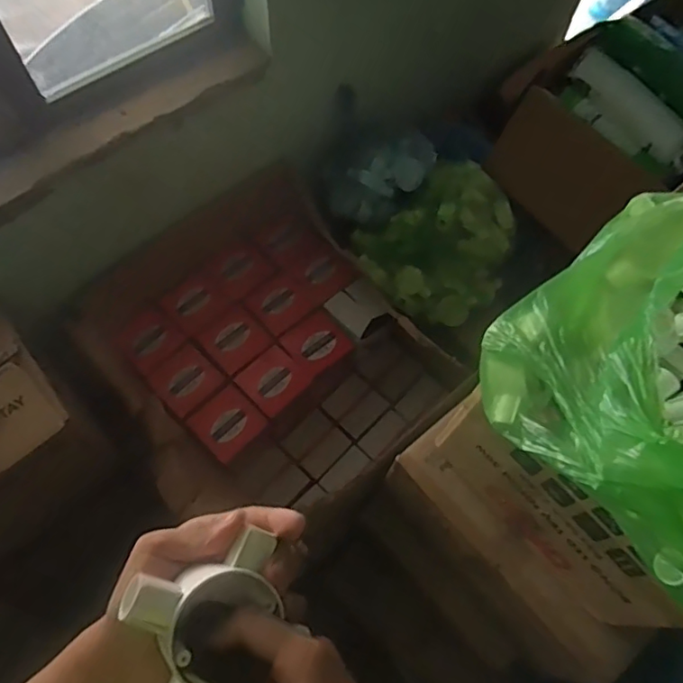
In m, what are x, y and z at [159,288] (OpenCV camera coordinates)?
(-0.380, -0.110, 1.184)

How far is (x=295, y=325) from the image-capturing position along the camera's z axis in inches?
47.85

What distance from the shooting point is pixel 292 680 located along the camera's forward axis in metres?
0.292

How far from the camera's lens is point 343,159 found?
1181 millimetres

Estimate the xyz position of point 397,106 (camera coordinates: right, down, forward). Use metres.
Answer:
(0.111, -0.461, 1.118)

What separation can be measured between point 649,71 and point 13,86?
112.8 cm

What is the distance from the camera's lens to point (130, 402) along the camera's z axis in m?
0.997

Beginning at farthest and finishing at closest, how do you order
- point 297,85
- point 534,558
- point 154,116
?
point 297,85 → point 154,116 → point 534,558

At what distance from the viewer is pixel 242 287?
48.88 inches

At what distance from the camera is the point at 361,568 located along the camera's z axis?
117.2 centimetres

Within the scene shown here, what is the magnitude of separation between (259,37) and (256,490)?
0.870m

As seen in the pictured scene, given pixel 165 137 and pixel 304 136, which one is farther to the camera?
pixel 304 136

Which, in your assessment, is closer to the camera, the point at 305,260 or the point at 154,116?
the point at 154,116

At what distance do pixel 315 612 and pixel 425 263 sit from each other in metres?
0.770

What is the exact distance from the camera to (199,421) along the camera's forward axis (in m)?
1.116

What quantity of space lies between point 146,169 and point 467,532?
797 mm

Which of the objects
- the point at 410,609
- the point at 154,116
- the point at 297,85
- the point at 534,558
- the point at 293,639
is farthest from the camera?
the point at 410,609

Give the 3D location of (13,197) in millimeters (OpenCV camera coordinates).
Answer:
(-494, -216, 855)

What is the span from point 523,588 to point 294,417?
659 mm

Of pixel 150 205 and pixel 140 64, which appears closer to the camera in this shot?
pixel 140 64

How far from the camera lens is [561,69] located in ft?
3.892

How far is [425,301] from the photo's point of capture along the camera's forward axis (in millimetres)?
1231

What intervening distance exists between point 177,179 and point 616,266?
810 millimetres
